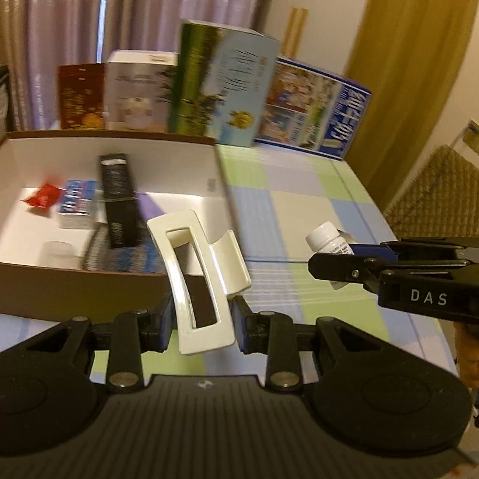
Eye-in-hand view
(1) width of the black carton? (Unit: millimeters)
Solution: About 39 mm across.
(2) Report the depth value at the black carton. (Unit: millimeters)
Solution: The depth is 314 mm.
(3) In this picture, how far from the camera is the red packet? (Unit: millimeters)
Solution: 382 mm from the camera.
